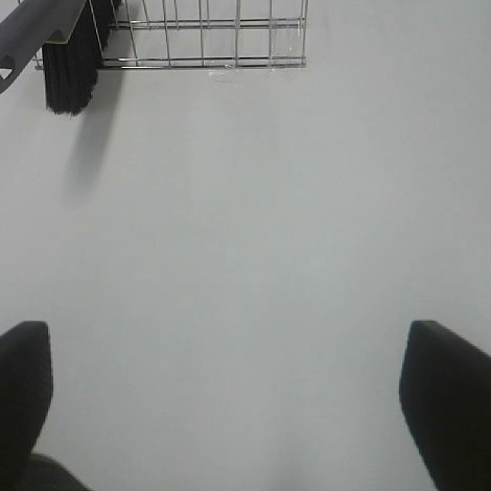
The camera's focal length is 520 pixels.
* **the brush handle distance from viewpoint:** 44.0 centimetres
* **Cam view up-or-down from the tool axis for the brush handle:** Up
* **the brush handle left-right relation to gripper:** Left
